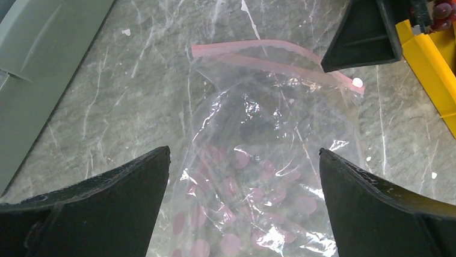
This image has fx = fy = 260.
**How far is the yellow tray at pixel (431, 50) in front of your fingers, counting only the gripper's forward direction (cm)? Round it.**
22 centimetres forward.

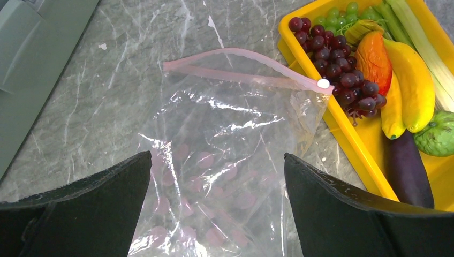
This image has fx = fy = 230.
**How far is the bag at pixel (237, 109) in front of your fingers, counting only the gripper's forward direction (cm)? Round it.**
18 centimetres forward.

